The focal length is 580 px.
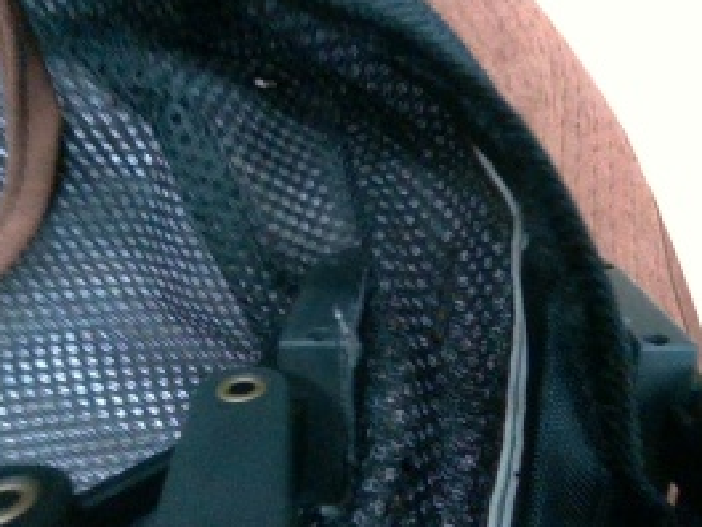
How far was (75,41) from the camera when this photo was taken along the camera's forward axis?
0.334 ft

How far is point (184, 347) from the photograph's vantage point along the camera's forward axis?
0.342 feet

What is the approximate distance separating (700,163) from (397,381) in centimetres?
12.8

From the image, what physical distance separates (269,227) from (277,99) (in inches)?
0.83

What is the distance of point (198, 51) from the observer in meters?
0.098

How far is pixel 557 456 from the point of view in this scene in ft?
0.235

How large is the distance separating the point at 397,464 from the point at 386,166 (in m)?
0.048

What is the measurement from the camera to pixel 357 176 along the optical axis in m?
0.097

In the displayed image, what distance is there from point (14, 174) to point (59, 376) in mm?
35

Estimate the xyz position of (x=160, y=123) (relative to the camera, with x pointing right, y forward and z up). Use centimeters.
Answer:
(-3.2, 10.0, 2.3)

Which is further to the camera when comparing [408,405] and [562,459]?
[408,405]

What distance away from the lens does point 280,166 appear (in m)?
0.098

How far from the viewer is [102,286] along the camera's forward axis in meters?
0.104

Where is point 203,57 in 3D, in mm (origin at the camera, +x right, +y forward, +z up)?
(-24, 98, 34)

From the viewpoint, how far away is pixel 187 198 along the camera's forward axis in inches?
3.96

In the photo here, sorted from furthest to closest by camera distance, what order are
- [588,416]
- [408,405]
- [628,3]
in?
[628,3] → [408,405] → [588,416]

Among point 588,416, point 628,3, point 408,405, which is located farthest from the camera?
point 628,3

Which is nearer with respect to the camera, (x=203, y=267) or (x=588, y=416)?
(x=588, y=416)

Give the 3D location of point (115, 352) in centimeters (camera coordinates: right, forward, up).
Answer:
(-4.0, 10.3, -1.5)

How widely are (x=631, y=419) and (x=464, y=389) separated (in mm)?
28

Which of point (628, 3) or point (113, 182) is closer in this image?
point (113, 182)

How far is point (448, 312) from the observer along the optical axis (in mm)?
92
